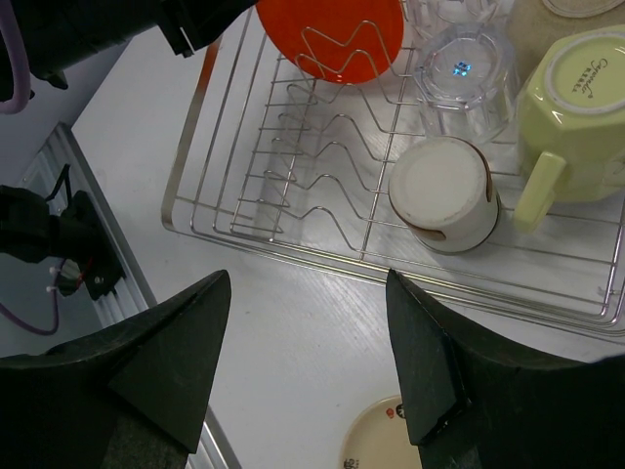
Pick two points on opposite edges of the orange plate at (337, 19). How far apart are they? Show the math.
True size ≈ 13.1 cm
Edge pixels: (272, 42), (401, 42)
Apparent size = 401 - 272 = 129 px
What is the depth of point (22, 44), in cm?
27.8
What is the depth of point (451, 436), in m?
0.07
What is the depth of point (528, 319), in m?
0.31
